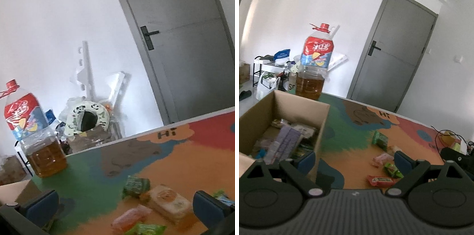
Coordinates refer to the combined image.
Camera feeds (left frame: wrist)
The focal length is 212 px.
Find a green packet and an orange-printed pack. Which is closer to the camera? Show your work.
Green packet: pixel (135, 185), depth ≈ 36.3 cm
Orange-printed pack: pixel (171, 202), depth ≈ 30.3 cm
Depths: 30.3 < 36.3
Answer: orange-printed pack
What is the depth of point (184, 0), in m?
1.516
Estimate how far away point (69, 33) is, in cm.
176.9
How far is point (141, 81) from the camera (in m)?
1.917
